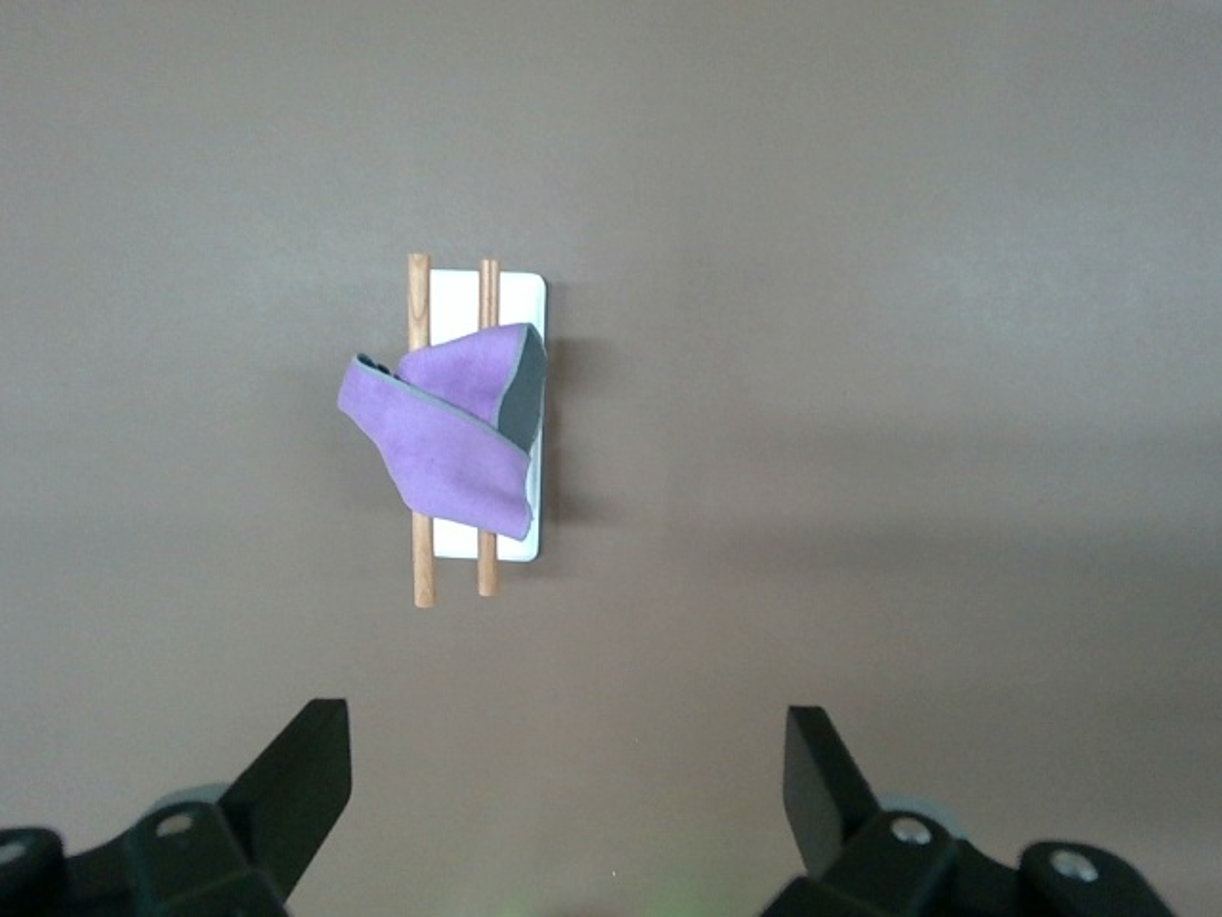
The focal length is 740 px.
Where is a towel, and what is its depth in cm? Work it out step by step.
Position in the image: (451, 421)
Opposite edges: (348, 416), (534, 433)
Size in the image = √((534 − 348)² + (433 − 416)²) = 187 px
True size ≈ 13.3 cm
Distance = focal length × true size / size in the image = 740 × 13.3 / 187 = 52.6 cm
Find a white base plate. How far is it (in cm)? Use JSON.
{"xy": [451, 287], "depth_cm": 60.4}
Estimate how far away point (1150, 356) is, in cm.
60.1
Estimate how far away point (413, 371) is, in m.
0.485
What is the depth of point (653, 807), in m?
0.677
